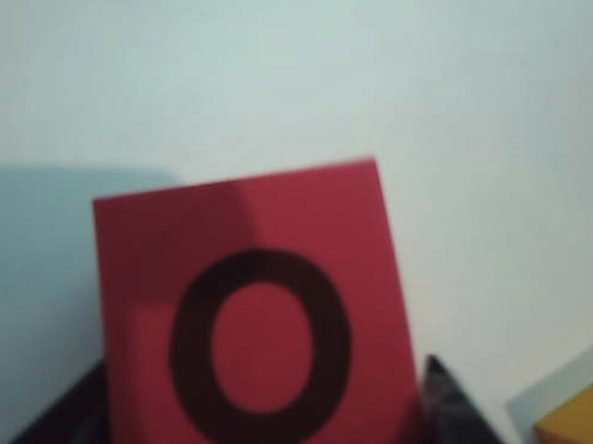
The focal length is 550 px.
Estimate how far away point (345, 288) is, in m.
0.090
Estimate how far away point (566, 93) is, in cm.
17.2
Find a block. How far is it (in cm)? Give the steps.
Position in the image: (255, 323)
Opposite edges: (104, 332), (402, 299)
Size in pixels = sqrt((402 - 104)^2 + (332 - 299)^2) = 300 px
Actual size: about 4.7 cm
Distance from the camera = focal length * actual size / size in pixels = 550 * 4.7 / 300 = 8.6 cm
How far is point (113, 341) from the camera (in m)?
0.086
